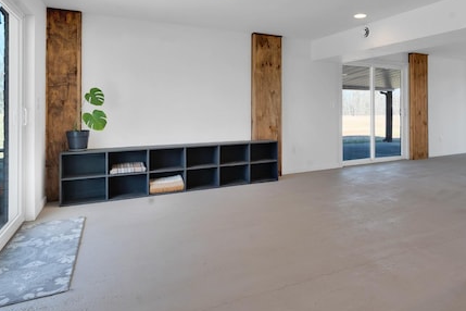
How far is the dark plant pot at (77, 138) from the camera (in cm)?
416.8
